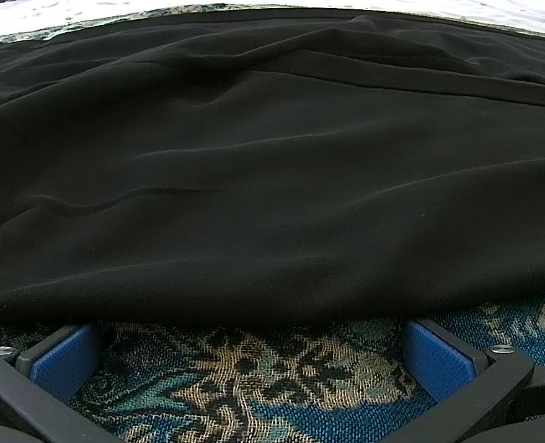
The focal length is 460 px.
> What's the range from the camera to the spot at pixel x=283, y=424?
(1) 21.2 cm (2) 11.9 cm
(2)
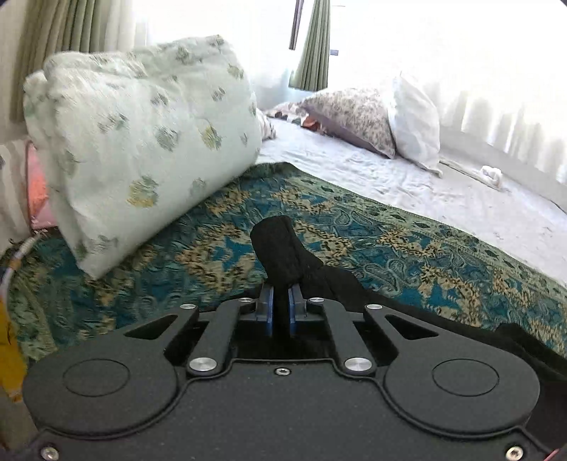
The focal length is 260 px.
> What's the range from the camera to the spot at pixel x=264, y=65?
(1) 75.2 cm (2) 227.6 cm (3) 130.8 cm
(3)
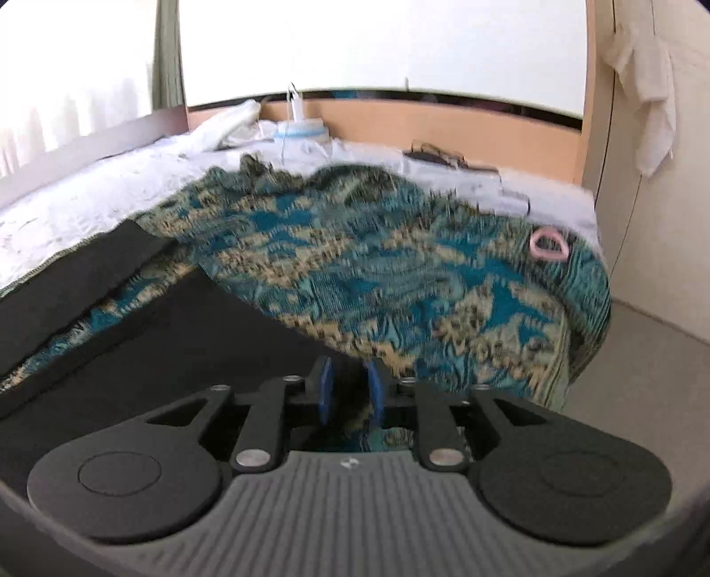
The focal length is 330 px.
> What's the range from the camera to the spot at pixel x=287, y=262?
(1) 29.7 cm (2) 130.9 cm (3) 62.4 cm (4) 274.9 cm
(1)
